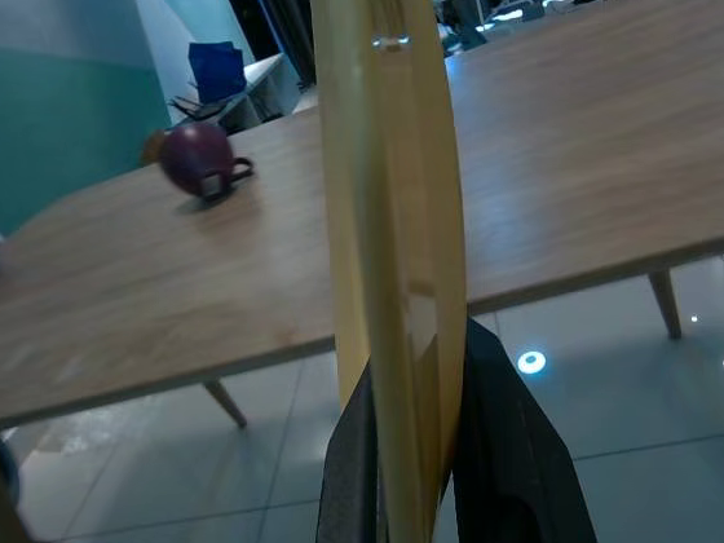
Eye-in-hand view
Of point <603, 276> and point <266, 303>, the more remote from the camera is point <266, 303>.
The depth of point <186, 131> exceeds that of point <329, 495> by 0.53m.
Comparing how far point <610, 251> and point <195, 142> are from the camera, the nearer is point <610, 251>.
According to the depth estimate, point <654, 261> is 0.25m from the camera.
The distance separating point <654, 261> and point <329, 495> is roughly 0.23m.
